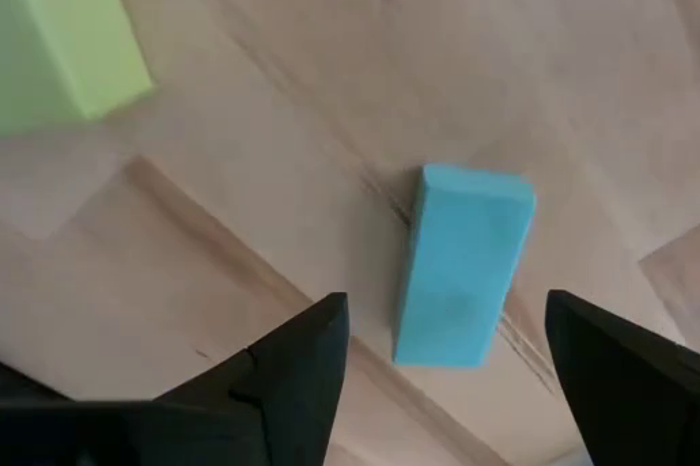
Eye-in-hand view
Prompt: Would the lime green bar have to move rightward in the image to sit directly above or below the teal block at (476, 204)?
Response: Yes

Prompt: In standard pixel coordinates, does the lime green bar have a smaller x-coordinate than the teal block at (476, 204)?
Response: Yes

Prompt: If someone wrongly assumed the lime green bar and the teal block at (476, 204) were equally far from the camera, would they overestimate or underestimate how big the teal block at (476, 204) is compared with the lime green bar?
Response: Underestimate

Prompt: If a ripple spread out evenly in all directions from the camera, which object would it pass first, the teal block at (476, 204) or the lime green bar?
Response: The lime green bar

